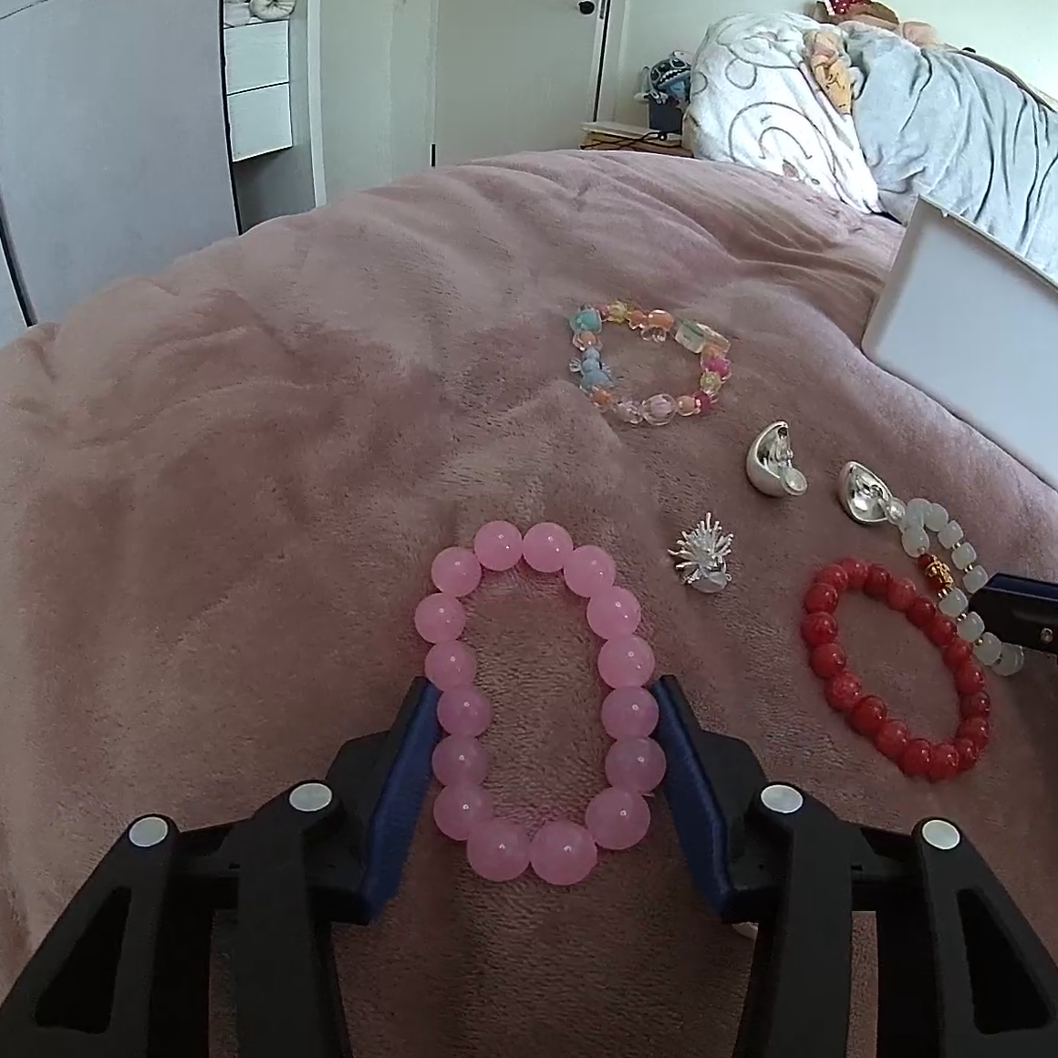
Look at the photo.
I need the width of the small silver brooch at (701,552). (in cm) No need to be exact.
2 centimeters
Depth to the pink bedspread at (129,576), please.
1. 21 centimeters 2. 11 centimeters
2
What's the range from the camera to the small silver brooch at (701,552)?
1. 8 centimeters 2. 14 centimeters
2
